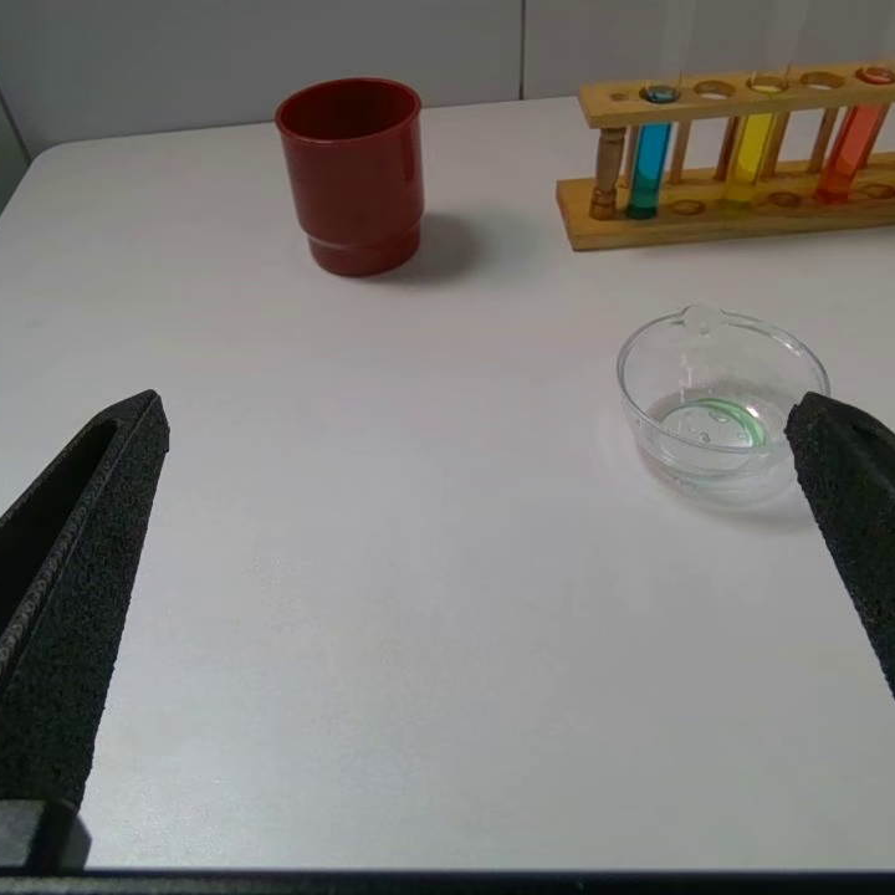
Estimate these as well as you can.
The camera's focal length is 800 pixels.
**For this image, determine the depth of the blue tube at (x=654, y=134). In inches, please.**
17.5

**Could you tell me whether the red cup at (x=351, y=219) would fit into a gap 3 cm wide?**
No.

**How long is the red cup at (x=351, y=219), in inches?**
4.5

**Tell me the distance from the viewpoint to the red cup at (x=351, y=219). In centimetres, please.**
45.4

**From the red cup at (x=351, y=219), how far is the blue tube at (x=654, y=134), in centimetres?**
17.6

